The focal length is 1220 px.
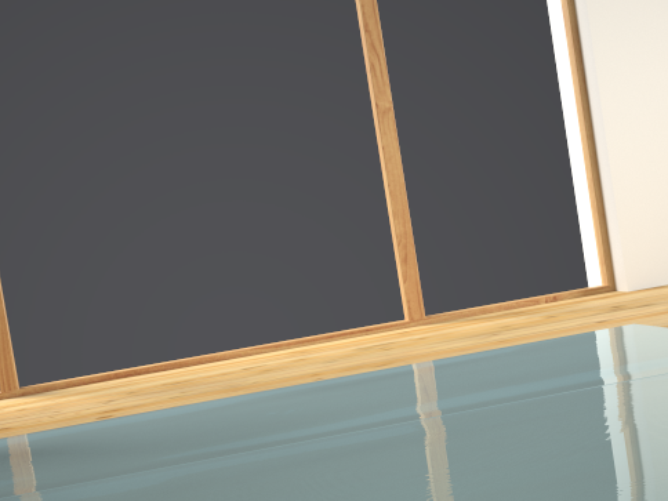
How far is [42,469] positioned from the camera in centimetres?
335

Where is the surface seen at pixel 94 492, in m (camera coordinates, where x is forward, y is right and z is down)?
(2.93, -0.58, 0.59)

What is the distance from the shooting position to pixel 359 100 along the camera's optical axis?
5660 mm

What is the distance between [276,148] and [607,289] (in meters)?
1.71

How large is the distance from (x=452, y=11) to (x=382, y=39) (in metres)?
0.35

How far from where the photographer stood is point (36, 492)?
120 inches

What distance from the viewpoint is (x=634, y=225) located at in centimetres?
578

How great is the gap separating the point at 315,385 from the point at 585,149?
229cm

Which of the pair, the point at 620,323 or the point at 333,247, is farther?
the point at 333,247

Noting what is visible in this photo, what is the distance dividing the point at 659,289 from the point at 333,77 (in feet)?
5.78

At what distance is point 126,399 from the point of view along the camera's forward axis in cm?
463

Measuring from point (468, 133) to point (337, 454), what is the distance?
3068 mm

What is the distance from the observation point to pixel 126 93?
543 cm

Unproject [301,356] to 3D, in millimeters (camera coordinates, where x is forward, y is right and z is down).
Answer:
(5167, -138, 450)

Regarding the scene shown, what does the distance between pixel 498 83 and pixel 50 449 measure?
3.00 m

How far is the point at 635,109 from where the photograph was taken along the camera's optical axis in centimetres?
578

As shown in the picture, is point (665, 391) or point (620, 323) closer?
point (665, 391)

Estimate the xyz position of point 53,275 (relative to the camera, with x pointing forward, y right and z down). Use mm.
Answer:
(5360, -1247, 109)

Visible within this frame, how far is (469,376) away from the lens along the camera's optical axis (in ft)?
12.8

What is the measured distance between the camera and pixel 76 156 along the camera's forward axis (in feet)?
17.7

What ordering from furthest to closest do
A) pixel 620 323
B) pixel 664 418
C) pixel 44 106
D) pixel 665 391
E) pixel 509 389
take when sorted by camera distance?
pixel 44 106 > pixel 620 323 > pixel 509 389 > pixel 665 391 > pixel 664 418

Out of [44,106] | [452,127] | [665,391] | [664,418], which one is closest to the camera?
[664,418]

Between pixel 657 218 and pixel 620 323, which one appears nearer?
pixel 620 323
